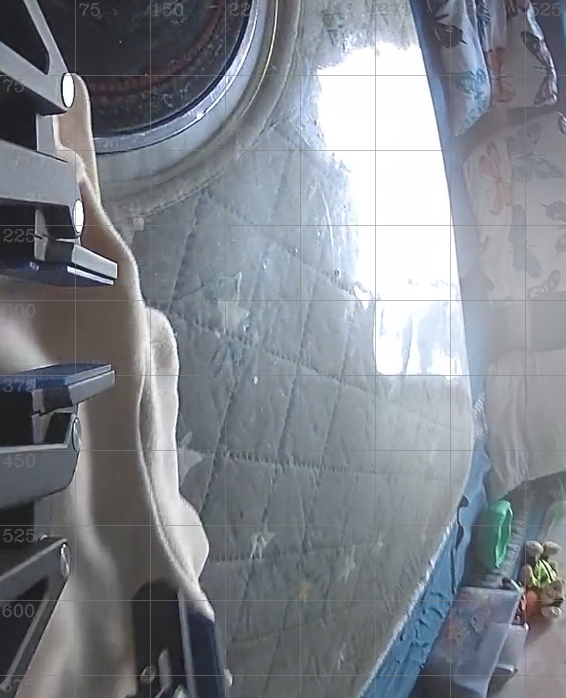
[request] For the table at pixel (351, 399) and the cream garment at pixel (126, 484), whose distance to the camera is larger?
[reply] the table
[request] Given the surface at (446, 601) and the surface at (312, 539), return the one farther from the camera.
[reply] the surface at (446, 601)
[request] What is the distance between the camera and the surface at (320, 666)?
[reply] 39.6 cm
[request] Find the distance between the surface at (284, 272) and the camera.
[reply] 30.4 cm
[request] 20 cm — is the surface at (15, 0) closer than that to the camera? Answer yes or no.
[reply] yes
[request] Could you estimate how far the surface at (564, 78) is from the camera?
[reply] 157.7 cm
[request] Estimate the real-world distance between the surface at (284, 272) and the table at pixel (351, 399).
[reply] 11.6 cm
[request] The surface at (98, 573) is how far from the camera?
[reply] 18.2 cm
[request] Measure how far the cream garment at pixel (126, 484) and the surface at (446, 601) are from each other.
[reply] 196.0 cm
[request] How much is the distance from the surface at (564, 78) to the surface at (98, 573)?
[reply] 196.2 cm
